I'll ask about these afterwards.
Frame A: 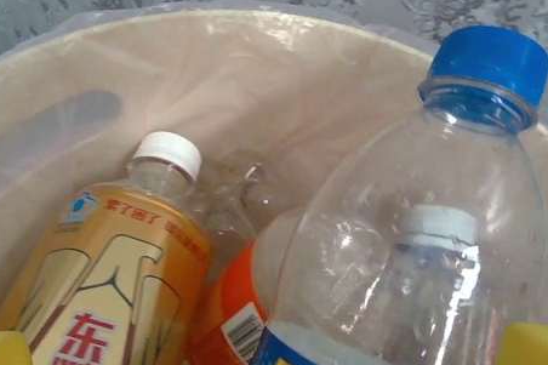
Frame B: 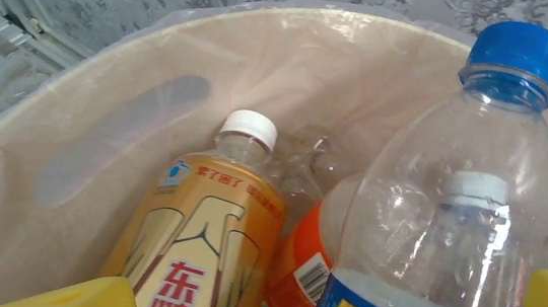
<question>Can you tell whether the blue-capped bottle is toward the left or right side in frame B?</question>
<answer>right</answer>
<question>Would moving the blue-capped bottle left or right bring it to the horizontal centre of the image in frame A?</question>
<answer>left</answer>
